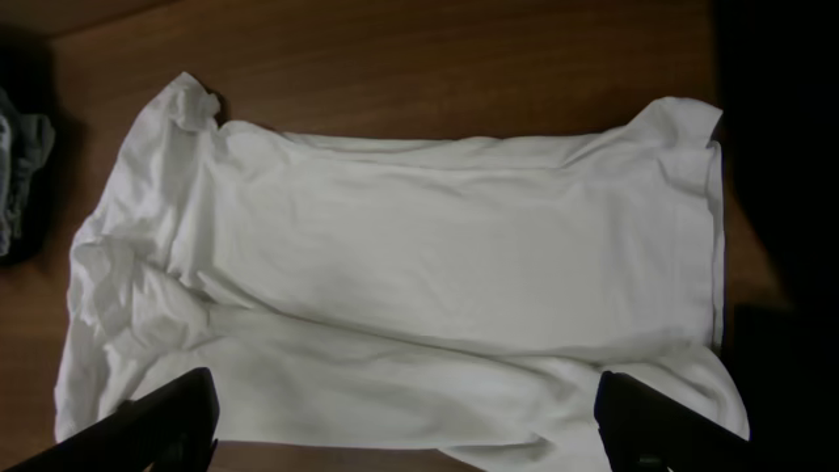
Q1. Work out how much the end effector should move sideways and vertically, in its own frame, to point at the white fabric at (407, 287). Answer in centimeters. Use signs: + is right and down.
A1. (-0.9, 12.6)

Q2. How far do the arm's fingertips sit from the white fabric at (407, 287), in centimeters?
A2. 27.8

